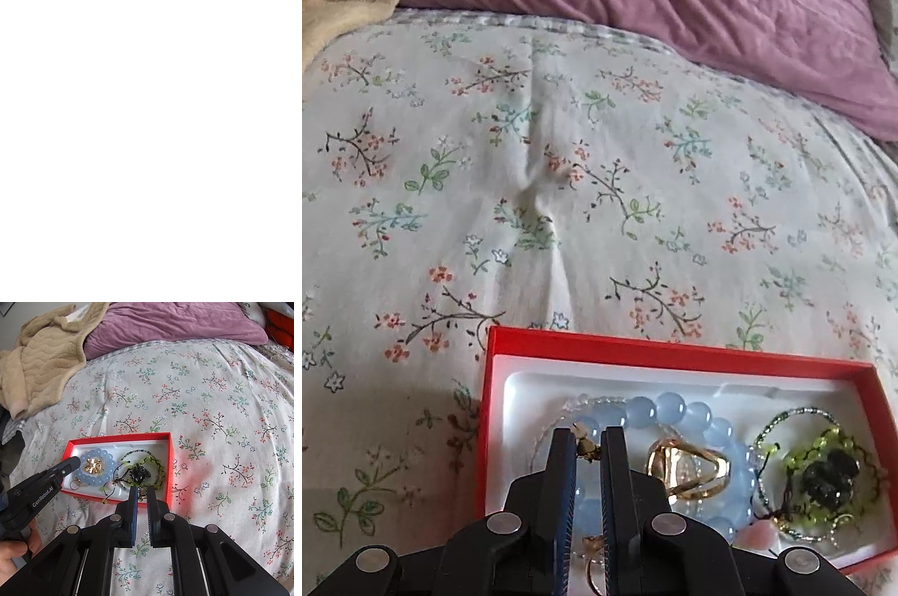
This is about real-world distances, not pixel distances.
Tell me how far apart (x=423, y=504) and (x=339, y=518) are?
0.034 meters

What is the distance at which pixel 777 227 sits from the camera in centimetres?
29.6

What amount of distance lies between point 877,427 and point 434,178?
28.3 cm

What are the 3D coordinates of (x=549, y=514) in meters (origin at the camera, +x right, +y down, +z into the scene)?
(-0.010, 0.044, 0.078)

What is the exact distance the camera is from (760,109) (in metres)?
0.362

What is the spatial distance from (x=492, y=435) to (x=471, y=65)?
279mm

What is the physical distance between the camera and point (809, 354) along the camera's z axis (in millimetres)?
236

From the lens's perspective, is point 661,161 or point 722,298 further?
point 661,161

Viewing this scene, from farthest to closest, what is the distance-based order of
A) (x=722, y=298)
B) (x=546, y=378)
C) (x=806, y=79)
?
1. (x=806, y=79)
2. (x=722, y=298)
3. (x=546, y=378)

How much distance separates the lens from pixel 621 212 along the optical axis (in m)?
0.257

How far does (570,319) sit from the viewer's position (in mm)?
202

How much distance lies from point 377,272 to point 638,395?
0.138m

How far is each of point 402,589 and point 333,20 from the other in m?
0.405

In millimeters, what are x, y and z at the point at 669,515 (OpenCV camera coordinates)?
(14, 44, 77)

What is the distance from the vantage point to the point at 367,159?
0.232 meters

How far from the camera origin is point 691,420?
0.144 m

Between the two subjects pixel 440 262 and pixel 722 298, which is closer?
pixel 440 262

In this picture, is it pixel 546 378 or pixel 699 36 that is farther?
pixel 699 36

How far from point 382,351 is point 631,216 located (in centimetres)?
16.6

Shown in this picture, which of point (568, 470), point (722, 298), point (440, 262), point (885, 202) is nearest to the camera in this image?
point (568, 470)

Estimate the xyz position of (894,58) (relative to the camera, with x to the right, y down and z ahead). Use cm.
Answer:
(51.7, -43.3, 51.2)

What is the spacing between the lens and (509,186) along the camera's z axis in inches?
9.77

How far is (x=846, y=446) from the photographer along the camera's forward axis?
157 millimetres
